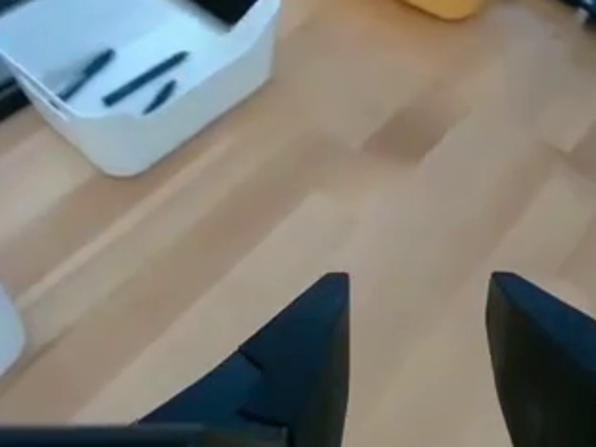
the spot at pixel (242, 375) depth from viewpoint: 71 mm
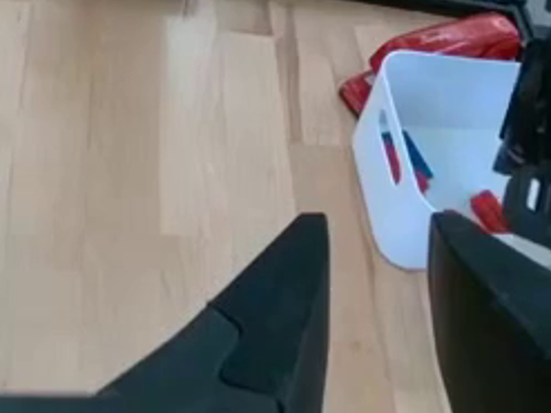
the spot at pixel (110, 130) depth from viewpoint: 501 mm
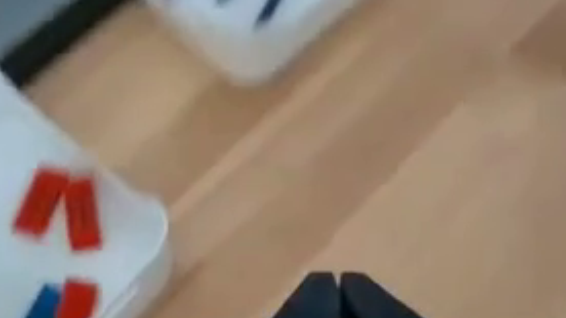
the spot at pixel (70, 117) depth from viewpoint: 479 mm
